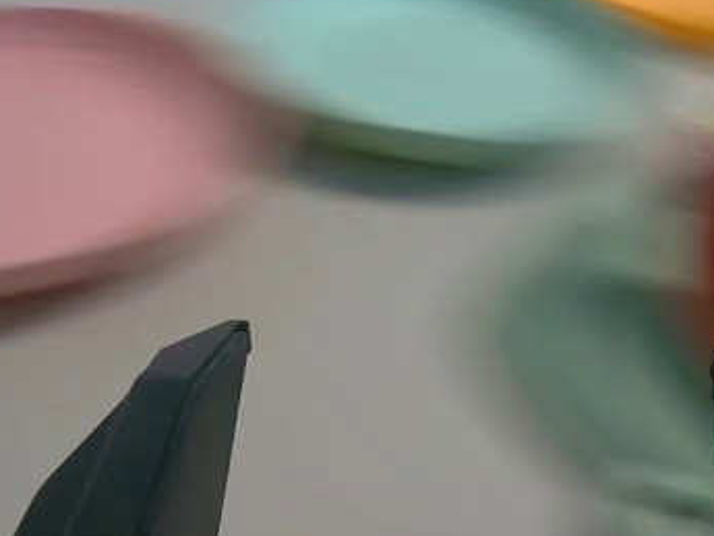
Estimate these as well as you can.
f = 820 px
Compute the depth of the point at (x=197, y=71) in camera coordinates. Report lengths in centimetres. Just the number.
33.3
If you stretched a string from the point at (x=46, y=239) straight to the point at (x=170, y=79), how long would it be? Report lengths in centimetres. Just the number.
9.8
If you measured from the camera, would the point at (x=170, y=79) or the point at (x=46, y=299) be closer?
point at (x=46, y=299)
The point at (x=441, y=516) vs the point at (x=268, y=396): is the first one nearer the camera? (Y/N)
Y
Please estimate how far the point at (x=46, y=299) lies from the point at (x=268, y=396). Report lengths in centimetres. Just the number.
7.9
What's the depth to the point at (x=410, y=371)? Report lengths in centimetres. Just the number.
22.7
distance from camera to the point at (x=46, y=239)? Report lengths in centimetres. Just the number.
26.4
